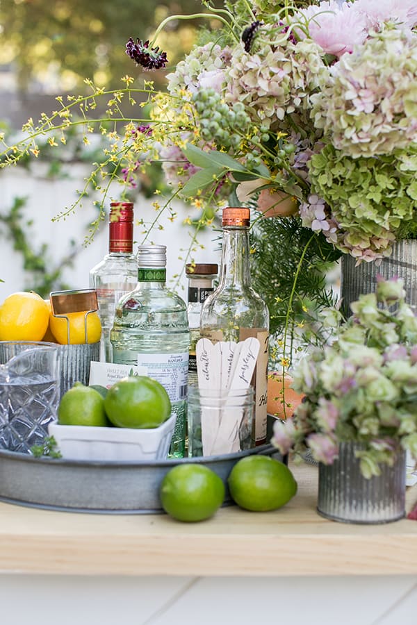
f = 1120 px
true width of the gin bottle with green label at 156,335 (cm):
9.1
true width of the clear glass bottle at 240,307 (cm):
7.3
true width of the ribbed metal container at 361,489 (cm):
8.5
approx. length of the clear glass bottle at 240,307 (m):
0.276
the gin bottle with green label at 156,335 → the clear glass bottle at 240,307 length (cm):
10.7
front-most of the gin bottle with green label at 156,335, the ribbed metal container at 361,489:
ribbed metal container
